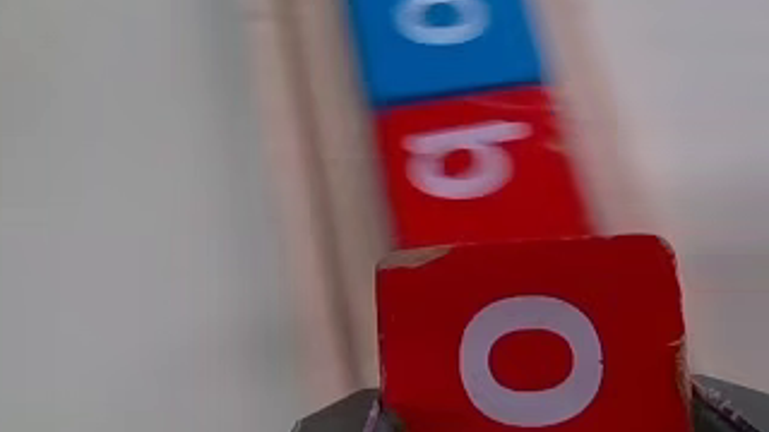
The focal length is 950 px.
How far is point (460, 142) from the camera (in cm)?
15.7
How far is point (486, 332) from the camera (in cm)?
9.7
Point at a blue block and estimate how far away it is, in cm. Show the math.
Position in the image: (440, 15)
Opposite edges: (353, 35), (524, 8)
Apparent size = √((524 - 353)² + (35 - 8)²) = 173 px
True size ≈ 3.1 cm
Distance from the camera = focal length · true size / apparent size = 950 · 3.1 / 173 = 17.0 cm
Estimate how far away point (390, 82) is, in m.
0.161
